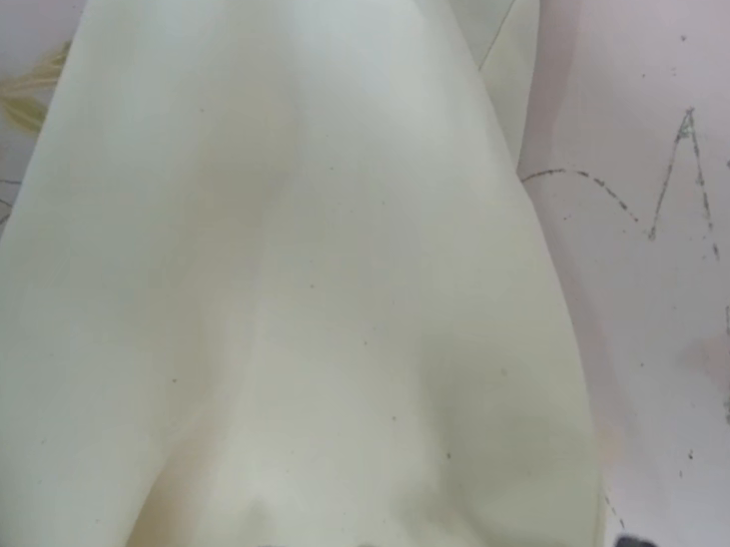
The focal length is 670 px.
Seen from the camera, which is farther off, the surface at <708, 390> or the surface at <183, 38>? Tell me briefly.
The surface at <708, 390> is more distant.
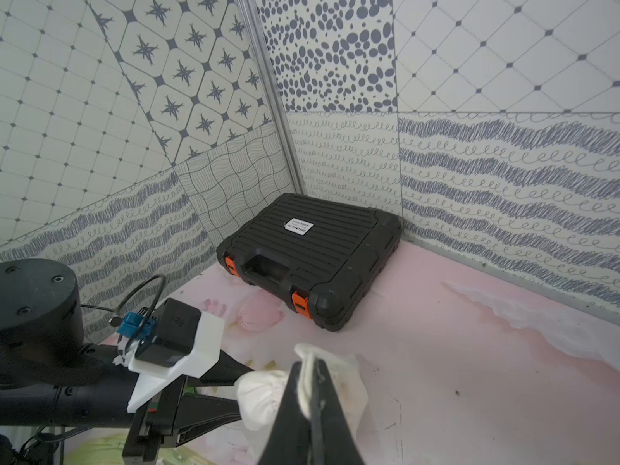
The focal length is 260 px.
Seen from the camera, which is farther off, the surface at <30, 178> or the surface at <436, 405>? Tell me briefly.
The surface at <30, 178> is more distant.
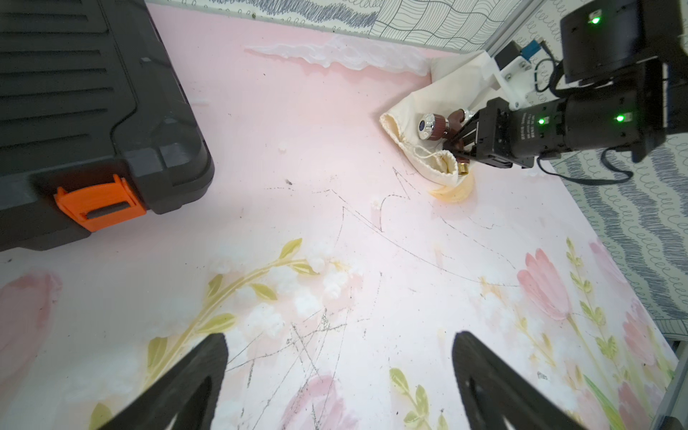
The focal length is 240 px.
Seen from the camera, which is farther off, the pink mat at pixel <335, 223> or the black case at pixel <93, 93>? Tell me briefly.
The pink mat is more distant.
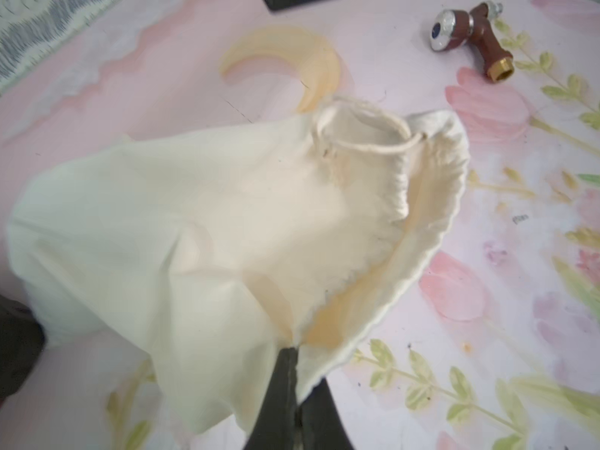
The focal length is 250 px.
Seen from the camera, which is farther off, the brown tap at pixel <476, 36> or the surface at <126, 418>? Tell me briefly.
The brown tap at pixel <476, 36> is more distant.
